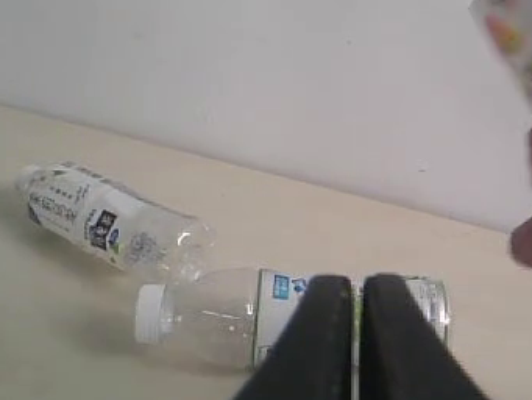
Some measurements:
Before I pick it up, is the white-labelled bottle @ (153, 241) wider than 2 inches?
Yes.
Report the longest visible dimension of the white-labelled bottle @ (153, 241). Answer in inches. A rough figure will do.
Best guess, 7 inches.
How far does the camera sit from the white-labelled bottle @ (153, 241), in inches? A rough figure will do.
I'd say 25 inches.
